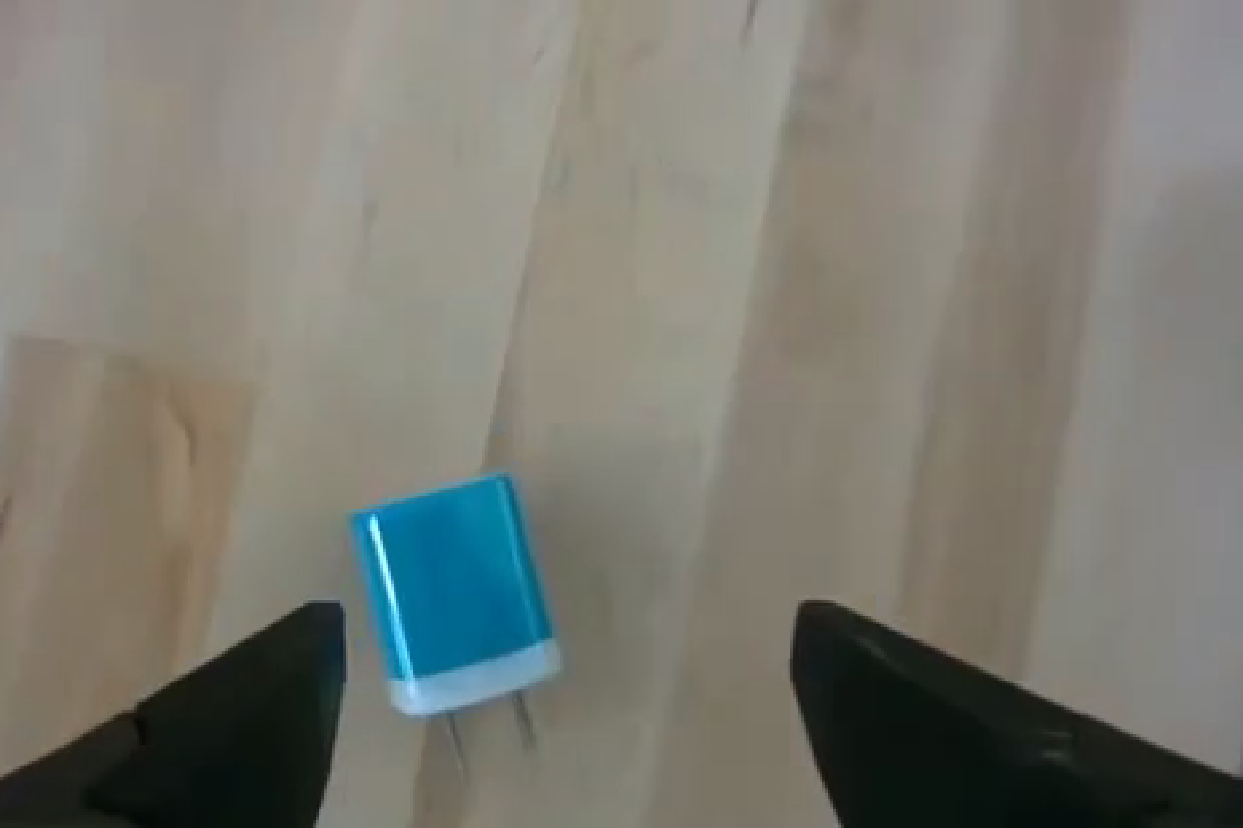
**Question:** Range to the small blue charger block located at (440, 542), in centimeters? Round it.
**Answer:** 14 centimeters

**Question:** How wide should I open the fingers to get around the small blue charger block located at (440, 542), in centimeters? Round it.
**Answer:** 3 centimeters

